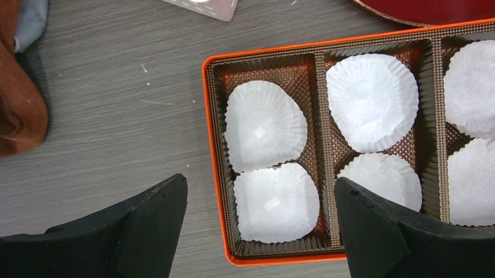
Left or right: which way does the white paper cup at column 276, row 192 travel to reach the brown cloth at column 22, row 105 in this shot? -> Left
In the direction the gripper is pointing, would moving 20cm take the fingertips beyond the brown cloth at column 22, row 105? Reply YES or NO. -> YES
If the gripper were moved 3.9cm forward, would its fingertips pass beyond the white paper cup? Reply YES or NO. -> NO
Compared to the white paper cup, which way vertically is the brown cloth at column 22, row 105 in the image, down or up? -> Up
